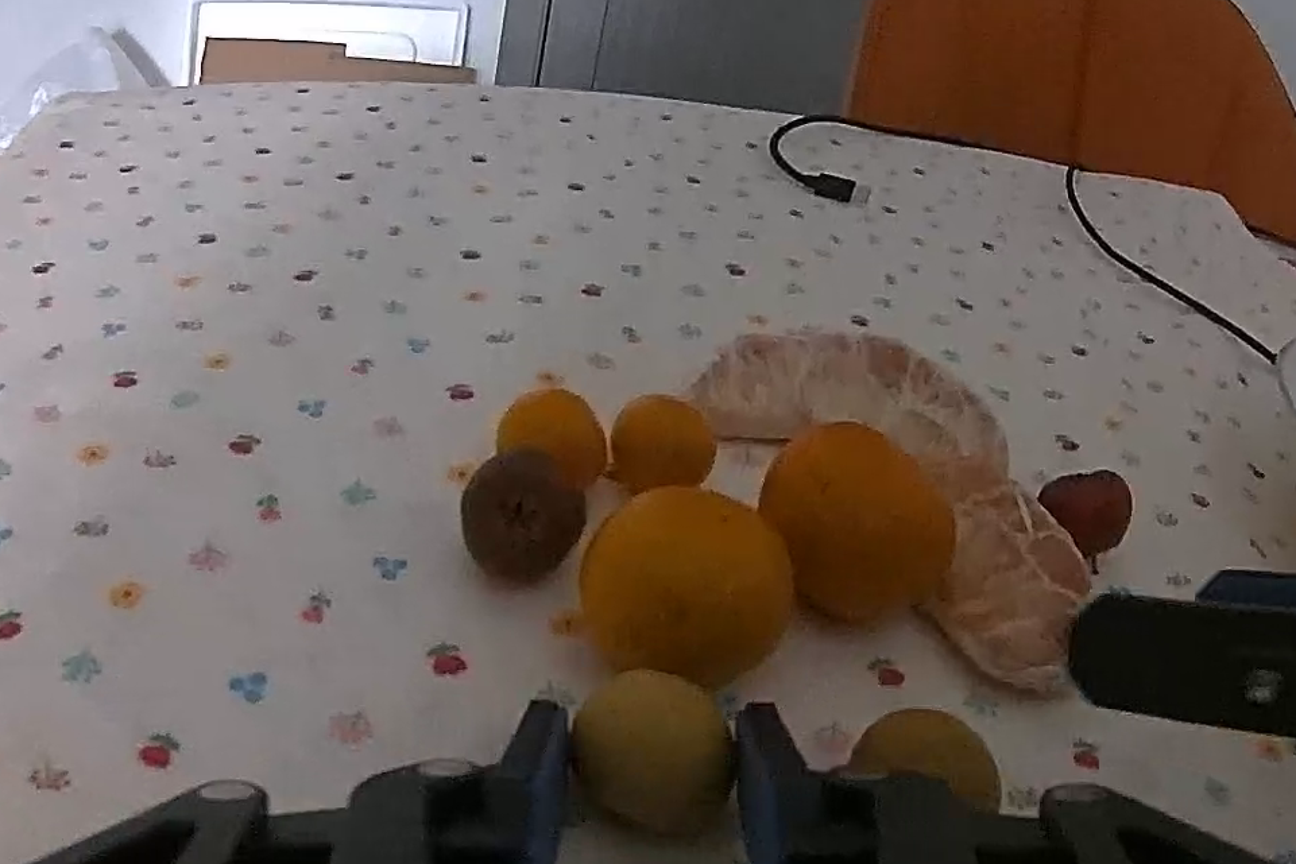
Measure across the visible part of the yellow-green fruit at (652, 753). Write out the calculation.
Actual size ≈ 2.7 cm
Edges: (652, 670), (652, 836)
Apparent size = 836 - 670 = 166 px
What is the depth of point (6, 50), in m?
1.35
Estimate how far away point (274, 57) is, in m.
1.45
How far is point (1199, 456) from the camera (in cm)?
30.5
